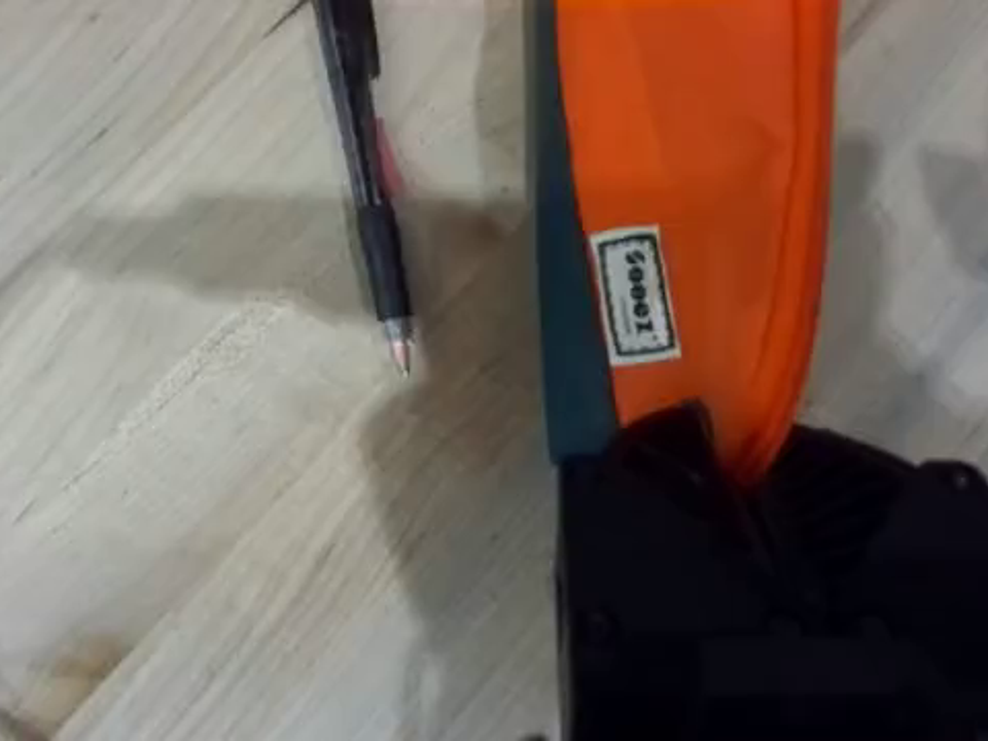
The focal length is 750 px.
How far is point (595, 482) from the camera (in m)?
0.157
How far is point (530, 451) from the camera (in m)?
0.245
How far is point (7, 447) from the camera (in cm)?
20.7
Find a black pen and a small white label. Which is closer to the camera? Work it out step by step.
Black pen: pixel (365, 155), depth ≈ 22.1 cm
Small white label: pixel (624, 248), depth ≈ 19.2 cm
Compare the depths: 19.2 < 22.1
Closer: small white label
